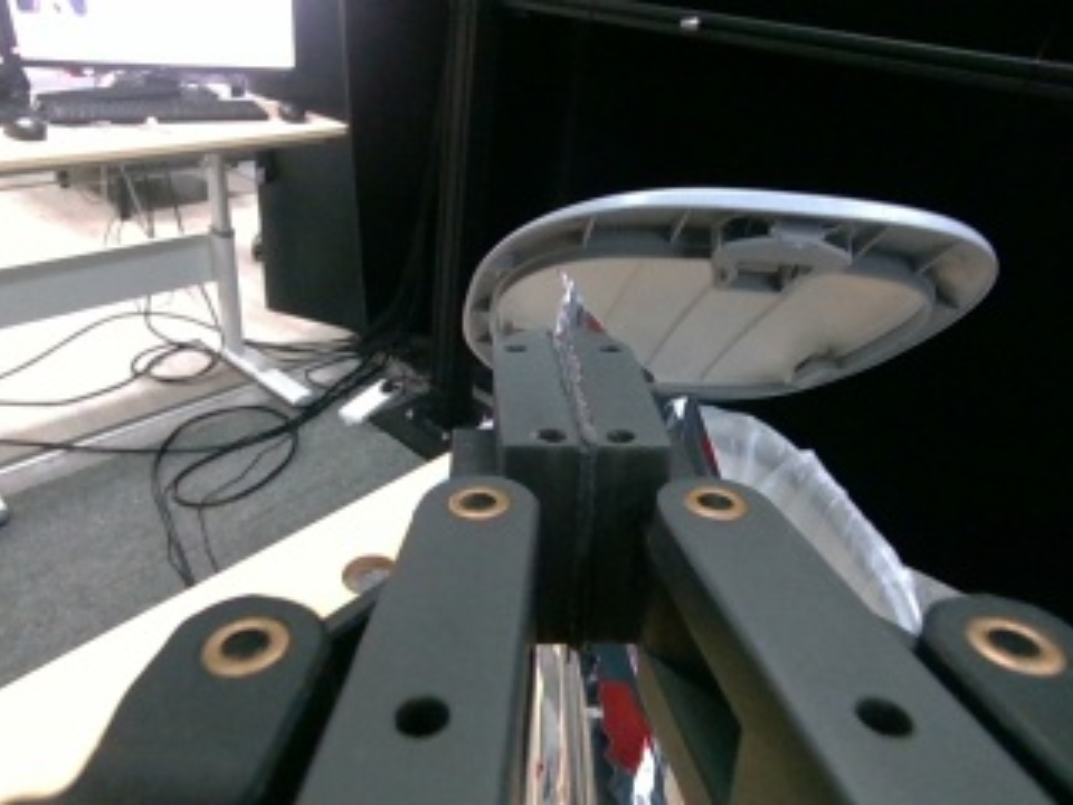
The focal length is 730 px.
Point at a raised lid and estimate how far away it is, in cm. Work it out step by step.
Position in the image: (739, 283)
Edges: (467, 295), (984, 295)
Size in pixels = 984 - 467 = 517 px
Real size ≈ 19.0 cm
Distance = focal length · real size / size in pixels = 730 · 19.0 / 517 = 26.8 cm
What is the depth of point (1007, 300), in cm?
102.3
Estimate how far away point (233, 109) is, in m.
1.654
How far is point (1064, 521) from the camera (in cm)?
108.9
